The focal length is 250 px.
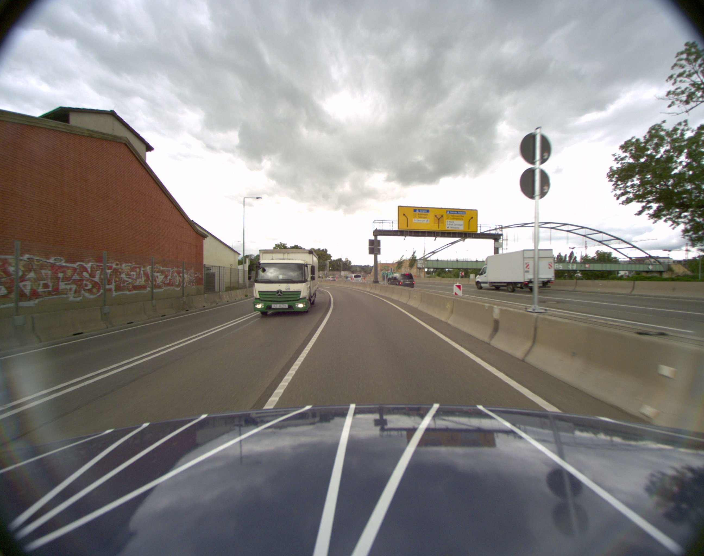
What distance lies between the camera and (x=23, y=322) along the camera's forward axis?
688 centimetres

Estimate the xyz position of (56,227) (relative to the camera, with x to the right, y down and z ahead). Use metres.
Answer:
(-11.03, -1.99, 9.18)

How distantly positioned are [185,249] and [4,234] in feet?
35.8

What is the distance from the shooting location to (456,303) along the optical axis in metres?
7.32

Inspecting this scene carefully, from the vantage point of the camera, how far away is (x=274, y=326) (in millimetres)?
9113

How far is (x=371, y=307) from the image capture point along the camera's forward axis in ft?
41.6

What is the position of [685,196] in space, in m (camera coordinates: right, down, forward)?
(21.71, -5.49, 16.18)

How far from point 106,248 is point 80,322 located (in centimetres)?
466

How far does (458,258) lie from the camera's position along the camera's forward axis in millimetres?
67640

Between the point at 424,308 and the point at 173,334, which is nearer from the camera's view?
the point at 173,334

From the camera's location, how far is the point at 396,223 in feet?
84.0

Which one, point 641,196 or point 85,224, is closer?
point 85,224

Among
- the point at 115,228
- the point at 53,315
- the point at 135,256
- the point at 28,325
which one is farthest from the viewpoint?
the point at 135,256

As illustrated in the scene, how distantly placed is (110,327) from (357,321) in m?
9.33

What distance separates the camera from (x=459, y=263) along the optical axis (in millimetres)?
67690

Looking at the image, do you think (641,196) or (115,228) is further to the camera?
(641,196)

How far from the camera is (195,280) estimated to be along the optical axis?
19991 mm

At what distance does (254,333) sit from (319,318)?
303 centimetres

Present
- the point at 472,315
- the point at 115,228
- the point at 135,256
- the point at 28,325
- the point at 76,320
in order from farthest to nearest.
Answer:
the point at 135,256, the point at 115,228, the point at 76,320, the point at 28,325, the point at 472,315

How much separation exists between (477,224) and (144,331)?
28444 mm

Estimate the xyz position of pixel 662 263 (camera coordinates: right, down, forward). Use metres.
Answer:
(96.12, -5.26, 76.85)

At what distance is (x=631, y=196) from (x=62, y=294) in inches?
1291

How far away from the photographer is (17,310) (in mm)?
7943
